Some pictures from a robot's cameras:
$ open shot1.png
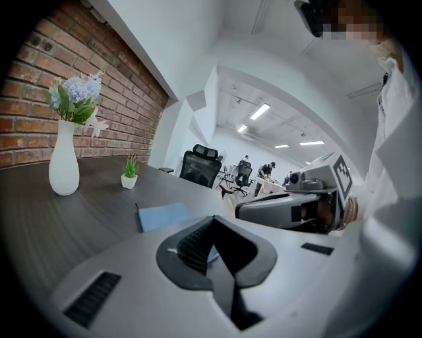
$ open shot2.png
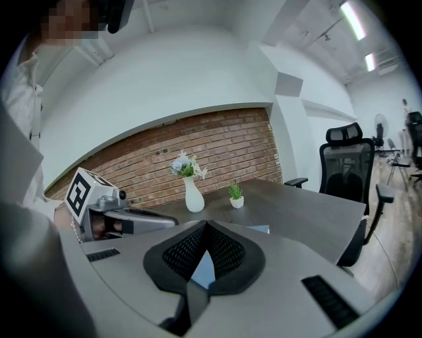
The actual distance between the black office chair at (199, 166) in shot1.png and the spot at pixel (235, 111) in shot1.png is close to 12 feet.
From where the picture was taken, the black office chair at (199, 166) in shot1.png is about 4 feet away.
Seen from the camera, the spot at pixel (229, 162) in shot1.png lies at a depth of 15 feet.
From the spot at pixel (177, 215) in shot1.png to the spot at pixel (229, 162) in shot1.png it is 15 feet.
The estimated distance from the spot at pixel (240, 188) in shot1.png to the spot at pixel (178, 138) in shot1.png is 10 feet.
